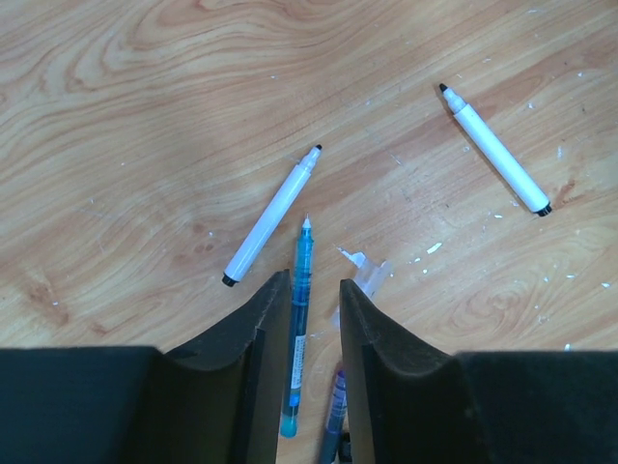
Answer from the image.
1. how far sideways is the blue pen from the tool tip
0.8 cm to the left
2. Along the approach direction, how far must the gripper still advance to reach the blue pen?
1.1 cm
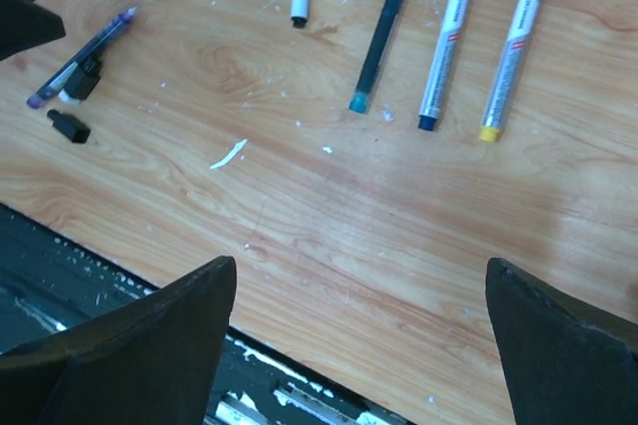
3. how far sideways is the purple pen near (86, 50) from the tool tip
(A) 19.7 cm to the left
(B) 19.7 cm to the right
(A) 19.7 cm to the left
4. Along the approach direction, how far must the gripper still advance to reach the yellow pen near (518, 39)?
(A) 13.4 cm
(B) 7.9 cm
(A) 13.4 cm
